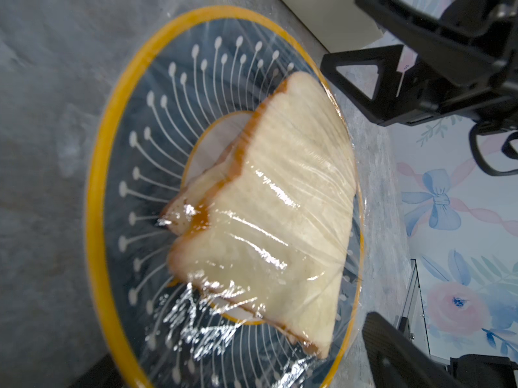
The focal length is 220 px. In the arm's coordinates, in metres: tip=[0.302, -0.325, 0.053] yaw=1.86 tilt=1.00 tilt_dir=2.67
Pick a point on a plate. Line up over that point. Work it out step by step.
Plate: at (211, 348)
Going straight down, the gripper lands at: (256, 317)
Offset right in the picture ≈ -0.008 m
Offset up in the picture ≈ -0.016 m
Picture right, in the arm's axes = (cos(yaw), sin(yaw)) = (cos(1.86), sin(1.86)) = (-0.285, 0.958)
Picture up, in the arm's axes = (-sin(yaw), cos(yaw)) = (-0.958, -0.285)
Move = offset right × picture right + offset up × picture up = -0.008 × (-0.285, 0.958) + (-0.016) × (-0.958, -0.285) = (0.018, -0.003) m
Target = tip + move = (0.302, -0.325) + (0.018, -0.003) = (0.320, -0.328) m
Distance to move = √(0.018² + (-0.003)²) = 0.018 m
Lined up before the move (within 0.02 m)? 0.018 < 0.02, so yes
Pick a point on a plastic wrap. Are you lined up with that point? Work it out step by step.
Plastic wrap: at (230, 228)
Going straight down, the gripper lands at: (256, 317)
Offset right in the picture ≈ -0.016 m
Offset up in the picture ≈ 0.037 m
Picture right, in the arm's axes = (cos(yaw), sin(yaw)) = (cos(1.86), sin(1.86)) = (-0.285, 0.958)
Picture up, in the arm's axes = (-sin(yaw), cos(yaw)) = (-0.958, -0.285)
Move = offset right × picture right + offset up × picture up = -0.016 × (-0.285, 0.958) + 0.037 × (-0.958, -0.285) = (-0.031, -0.026) m
Target = tip + move = (0.302, -0.325) + (-0.031, -0.026) = (0.271, -0.351) m
Distance to move = √((-0.031)² + (-0.026)²) = 0.040 m
Lined up (within 0.02 m)? 0.040 ≥ 0.02, so no
